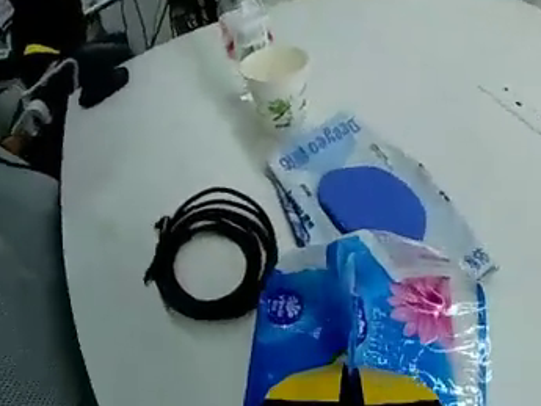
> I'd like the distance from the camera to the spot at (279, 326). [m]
0.138 m
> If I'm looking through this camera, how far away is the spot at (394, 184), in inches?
11.2 in
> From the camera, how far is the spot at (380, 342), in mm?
100 mm
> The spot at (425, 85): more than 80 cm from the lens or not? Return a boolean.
false
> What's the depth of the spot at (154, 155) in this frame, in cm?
38.4 cm
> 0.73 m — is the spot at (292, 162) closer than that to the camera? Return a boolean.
true
